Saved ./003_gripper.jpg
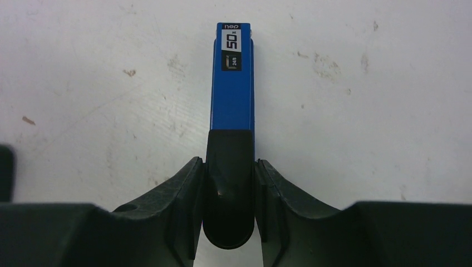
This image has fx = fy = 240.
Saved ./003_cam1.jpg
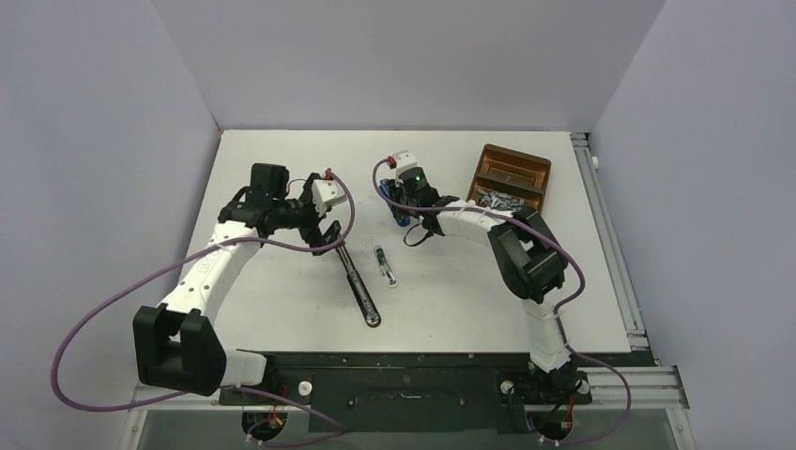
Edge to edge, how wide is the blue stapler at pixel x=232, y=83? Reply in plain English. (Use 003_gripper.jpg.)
The blue stapler at pixel x=232, y=83: about 2.6 centimeters.
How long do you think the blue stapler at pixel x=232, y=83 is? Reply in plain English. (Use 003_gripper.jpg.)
14.1 centimeters, roughly.
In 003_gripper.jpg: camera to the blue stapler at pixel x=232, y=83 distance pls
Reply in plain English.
It's about 14.9 centimeters away.
